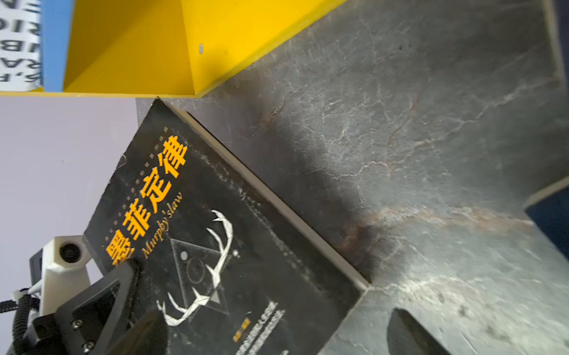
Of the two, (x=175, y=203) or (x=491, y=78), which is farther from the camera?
(x=175, y=203)

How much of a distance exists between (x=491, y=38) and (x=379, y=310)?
150 millimetres

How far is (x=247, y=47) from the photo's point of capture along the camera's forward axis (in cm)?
22.6

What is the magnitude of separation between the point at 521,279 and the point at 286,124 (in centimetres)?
15.9

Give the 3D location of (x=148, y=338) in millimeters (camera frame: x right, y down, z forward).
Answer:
(-39, 43, 82)

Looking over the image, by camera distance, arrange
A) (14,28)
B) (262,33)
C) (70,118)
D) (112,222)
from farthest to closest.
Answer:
(70,118), (112,222), (262,33), (14,28)

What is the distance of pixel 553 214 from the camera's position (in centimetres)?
10.0

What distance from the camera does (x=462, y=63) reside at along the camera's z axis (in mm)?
128

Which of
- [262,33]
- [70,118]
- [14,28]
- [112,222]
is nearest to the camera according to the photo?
[14,28]

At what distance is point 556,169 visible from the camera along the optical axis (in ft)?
0.36

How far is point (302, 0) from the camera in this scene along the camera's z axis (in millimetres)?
176

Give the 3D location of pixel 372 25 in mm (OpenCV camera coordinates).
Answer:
(49, -79, 156)

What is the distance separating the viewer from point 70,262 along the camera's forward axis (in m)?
0.28

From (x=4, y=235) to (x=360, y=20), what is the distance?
25.09 inches

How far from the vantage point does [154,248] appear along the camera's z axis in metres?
0.22

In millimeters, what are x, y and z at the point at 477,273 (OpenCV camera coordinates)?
(90, 42, 138)

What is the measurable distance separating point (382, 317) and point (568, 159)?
12.3cm

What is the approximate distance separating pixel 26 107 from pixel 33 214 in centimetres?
17.8

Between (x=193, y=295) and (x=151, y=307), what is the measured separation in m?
0.04

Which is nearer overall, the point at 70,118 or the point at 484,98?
the point at 484,98

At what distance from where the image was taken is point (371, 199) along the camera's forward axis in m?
0.17

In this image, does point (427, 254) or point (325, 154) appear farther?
point (325, 154)

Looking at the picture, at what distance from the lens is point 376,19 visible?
15.4cm
